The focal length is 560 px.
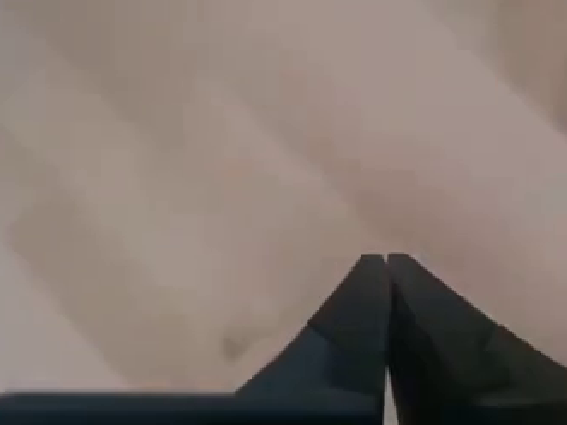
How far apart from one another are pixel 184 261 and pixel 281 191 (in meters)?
0.060

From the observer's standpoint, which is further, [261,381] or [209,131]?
[209,131]

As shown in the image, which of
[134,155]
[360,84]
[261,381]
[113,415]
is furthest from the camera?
[134,155]

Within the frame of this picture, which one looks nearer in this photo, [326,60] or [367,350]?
[367,350]

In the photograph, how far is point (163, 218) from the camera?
281 mm

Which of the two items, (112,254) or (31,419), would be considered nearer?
(31,419)

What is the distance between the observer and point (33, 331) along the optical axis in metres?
0.296

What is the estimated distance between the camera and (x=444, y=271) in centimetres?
25.4

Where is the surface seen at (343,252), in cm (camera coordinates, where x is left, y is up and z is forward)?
(-2.9, -1.9, 26.3)

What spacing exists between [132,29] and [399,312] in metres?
0.245

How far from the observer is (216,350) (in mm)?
277

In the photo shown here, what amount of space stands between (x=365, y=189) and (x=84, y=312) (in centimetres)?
15.4

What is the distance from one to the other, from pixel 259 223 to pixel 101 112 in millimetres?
99

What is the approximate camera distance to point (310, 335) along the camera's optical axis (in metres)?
0.070

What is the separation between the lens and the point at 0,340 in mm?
300

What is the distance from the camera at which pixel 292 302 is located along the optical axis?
0.269 m

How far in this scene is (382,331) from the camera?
0.072m

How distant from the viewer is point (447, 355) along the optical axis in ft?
0.217

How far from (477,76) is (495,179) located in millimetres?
49

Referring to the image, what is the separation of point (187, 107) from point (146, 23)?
4.8cm

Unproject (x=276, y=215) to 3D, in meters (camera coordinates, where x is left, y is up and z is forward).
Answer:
(0.003, -0.001, 0.270)

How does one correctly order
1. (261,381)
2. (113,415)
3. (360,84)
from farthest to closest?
(360,84)
(261,381)
(113,415)

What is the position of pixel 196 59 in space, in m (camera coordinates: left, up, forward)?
(0.043, 0.076, 0.277)
